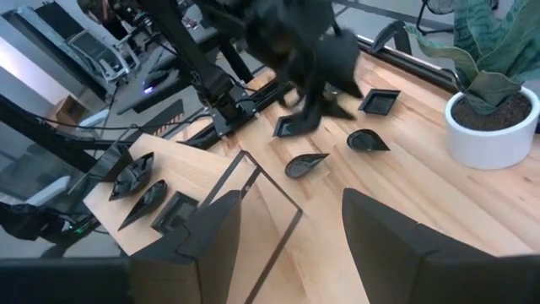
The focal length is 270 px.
In an image editor, if I drag the gripper horizontally until it overlaps the potted plant, which direction, left or right, do I drag? right
Which side of the potted plant is its far side from the gripper, left or right, as the camera sees it? right
Was the camera aimed too far right to have the glossy black dish at 153,198 centred? yes
